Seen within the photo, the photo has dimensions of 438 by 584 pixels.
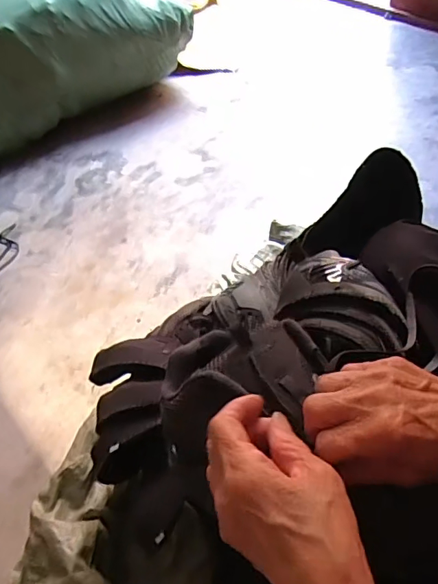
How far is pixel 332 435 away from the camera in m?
0.283

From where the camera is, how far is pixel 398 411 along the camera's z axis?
0.870 feet

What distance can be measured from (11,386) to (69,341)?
13.7cm

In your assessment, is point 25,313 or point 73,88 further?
point 73,88

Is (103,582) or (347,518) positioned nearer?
(347,518)

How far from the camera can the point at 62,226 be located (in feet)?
4.347

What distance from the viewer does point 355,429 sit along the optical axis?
0.274 meters

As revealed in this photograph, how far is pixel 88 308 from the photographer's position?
1132 millimetres

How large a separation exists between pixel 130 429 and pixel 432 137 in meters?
1.172

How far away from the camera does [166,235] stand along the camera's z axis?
1.204 m

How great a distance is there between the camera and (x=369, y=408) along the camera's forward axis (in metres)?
0.276

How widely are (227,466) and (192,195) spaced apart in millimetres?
1093

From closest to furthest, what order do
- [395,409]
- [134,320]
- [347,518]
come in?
[347,518] < [395,409] < [134,320]

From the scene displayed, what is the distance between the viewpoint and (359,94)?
1686mm

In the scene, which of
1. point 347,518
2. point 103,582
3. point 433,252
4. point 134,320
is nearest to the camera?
point 347,518

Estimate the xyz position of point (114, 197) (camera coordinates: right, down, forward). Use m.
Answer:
(-0.258, -0.244, 1.335)

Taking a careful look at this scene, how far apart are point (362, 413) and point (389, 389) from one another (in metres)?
0.022

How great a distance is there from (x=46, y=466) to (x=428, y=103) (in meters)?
1.331

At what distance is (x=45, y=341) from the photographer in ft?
3.524

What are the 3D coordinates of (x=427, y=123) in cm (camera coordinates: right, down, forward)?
(59.1, -47.4, 129.0)

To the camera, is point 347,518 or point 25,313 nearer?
point 347,518

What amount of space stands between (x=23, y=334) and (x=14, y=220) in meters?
0.415

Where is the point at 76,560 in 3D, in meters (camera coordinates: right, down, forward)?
(-0.179, 0.350, 0.645)
